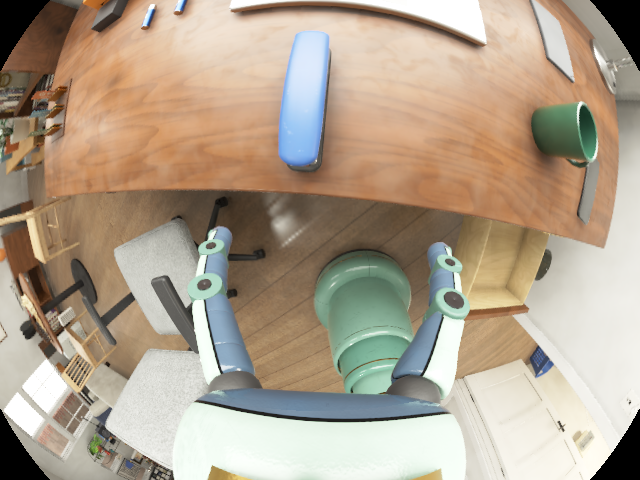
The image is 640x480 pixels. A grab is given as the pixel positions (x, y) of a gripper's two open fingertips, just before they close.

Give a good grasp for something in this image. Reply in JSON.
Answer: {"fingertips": [[276, 94], [338, 97]]}

